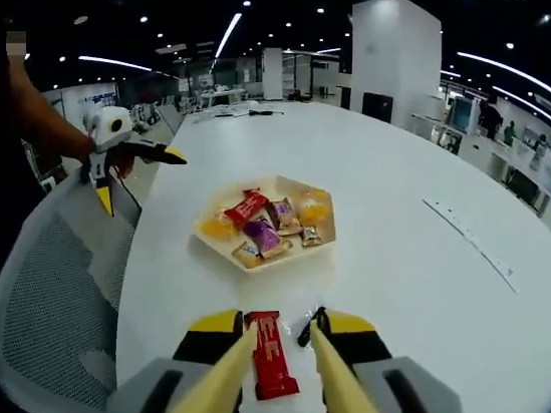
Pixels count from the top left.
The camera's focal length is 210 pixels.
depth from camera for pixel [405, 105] Approximately 2206 millimeters
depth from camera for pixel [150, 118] Approximately 5176 millimeters
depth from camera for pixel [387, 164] Approximately 538 millimeters
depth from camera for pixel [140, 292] Approximately 224 millimeters
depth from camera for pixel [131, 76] Approximately 4519 millimeters
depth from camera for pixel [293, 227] Approximately 299 millimeters
